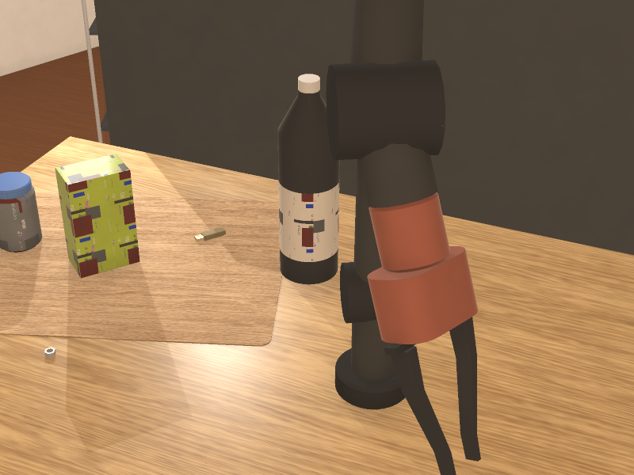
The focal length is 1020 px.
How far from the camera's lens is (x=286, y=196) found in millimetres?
1455

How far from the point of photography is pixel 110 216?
4.932 feet

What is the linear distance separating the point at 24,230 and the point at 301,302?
44.6cm

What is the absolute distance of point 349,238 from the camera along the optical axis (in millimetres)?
1632

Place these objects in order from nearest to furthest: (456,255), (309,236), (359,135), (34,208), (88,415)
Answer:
(359,135) → (456,255) → (88,415) → (309,236) → (34,208)

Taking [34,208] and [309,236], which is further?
[34,208]

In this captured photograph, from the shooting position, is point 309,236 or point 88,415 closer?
point 88,415

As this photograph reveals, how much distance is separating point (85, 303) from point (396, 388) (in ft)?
1.59

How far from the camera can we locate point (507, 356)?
1.38 m

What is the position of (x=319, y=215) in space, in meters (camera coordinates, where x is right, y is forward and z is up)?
(0.004, 1.459, 0.031)

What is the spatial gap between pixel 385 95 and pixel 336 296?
771 mm

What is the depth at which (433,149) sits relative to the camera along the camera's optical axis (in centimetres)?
77.6

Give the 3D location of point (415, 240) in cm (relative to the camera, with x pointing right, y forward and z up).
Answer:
(7.5, 78.1, -0.2)

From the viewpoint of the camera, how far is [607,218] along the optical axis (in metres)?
1.74

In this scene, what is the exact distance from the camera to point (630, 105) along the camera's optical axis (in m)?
1.63

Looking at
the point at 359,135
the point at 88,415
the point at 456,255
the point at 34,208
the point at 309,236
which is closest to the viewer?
the point at 359,135

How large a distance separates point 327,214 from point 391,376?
283 millimetres

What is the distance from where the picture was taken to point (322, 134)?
139.8cm

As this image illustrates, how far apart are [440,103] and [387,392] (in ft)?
1.95

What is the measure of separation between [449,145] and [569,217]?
0.24 meters

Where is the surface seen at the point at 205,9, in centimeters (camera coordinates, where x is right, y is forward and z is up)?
(-20.1, 184.6, 41.2)

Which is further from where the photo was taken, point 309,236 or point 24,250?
point 24,250

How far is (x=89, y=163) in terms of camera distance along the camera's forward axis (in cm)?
149.9
